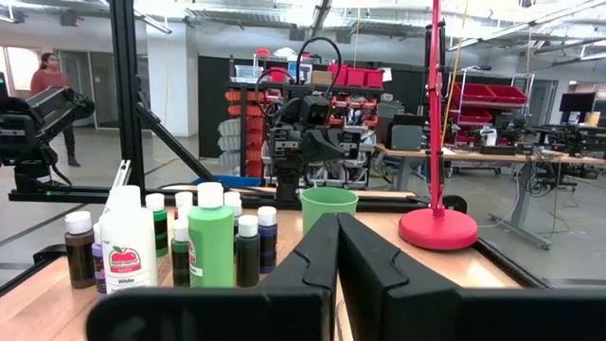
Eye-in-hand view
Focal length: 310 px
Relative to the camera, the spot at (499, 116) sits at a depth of four hundred sixty centimetres.
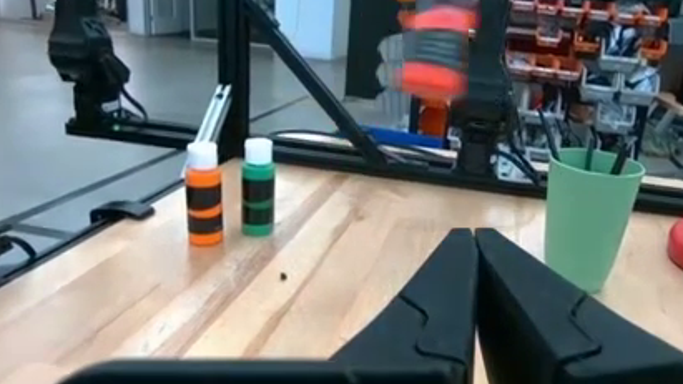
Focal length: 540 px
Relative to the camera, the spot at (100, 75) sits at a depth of eighty-seven centimetres.
